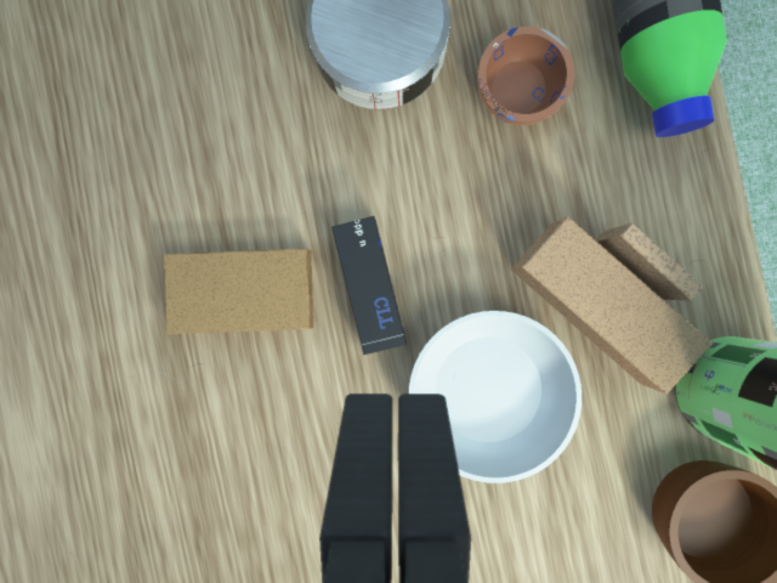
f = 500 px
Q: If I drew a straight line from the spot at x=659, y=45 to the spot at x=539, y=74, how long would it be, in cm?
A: 6.9 centimetres.
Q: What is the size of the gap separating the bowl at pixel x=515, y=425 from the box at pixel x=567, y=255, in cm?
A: 1.6 centimetres.
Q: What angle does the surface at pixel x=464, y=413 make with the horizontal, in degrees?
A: 0 degrees.
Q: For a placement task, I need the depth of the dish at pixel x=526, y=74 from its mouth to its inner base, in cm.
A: 2.0 centimetres.
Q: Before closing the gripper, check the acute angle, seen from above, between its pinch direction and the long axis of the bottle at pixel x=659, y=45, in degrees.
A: 81 degrees.
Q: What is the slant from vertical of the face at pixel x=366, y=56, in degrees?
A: 90 degrees.
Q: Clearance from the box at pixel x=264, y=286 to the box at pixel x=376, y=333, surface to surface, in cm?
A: 1.9 centimetres.
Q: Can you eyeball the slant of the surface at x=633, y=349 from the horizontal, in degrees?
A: 0 degrees.
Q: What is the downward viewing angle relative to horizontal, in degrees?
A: 88 degrees.
